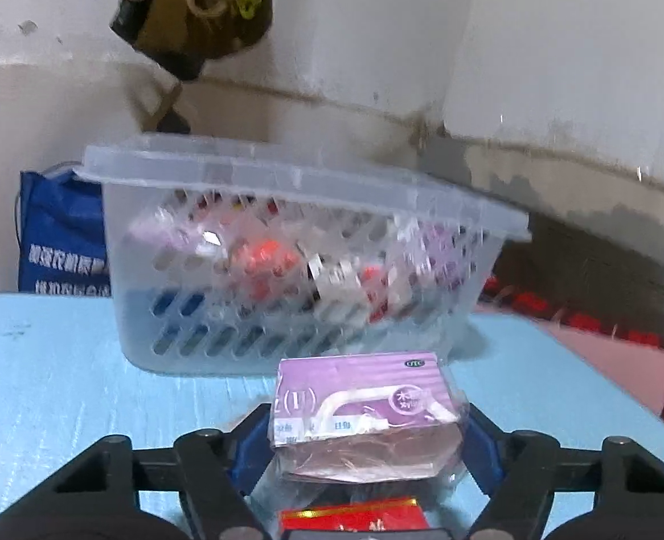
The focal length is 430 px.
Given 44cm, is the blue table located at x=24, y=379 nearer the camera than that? Yep.
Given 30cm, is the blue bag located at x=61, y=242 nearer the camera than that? Nope.
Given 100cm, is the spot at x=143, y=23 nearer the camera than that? Yep.
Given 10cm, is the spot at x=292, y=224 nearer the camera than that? Nope.
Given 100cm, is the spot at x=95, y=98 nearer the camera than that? Yep.
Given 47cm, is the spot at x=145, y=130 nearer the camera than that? Nope.
